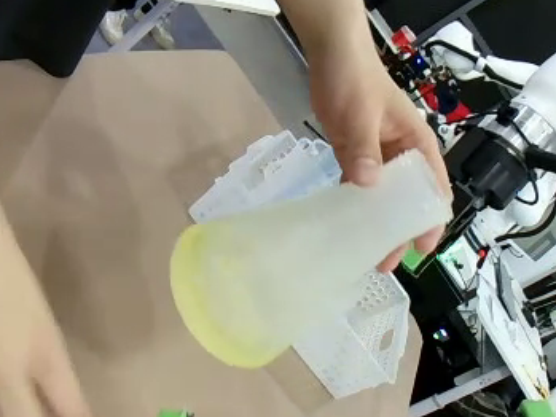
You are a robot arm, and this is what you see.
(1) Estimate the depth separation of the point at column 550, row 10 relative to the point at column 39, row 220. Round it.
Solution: Relative to the point at column 39, row 220, the point at column 550, row 10 is further back by 133 in.
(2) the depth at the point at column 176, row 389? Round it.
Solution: The image puts the point at column 176, row 389 at a depth of 17 in.
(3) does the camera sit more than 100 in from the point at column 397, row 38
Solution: yes
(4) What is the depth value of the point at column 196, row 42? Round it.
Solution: From the look of it, the point at column 196, row 42 is 124 in from the camera.
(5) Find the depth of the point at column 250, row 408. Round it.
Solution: The z-distance from the camera to the point at column 250, row 408 is 19 in.
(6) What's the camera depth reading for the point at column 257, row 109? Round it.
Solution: The distance between the lens and the point at column 257, row 109 is 35 in.
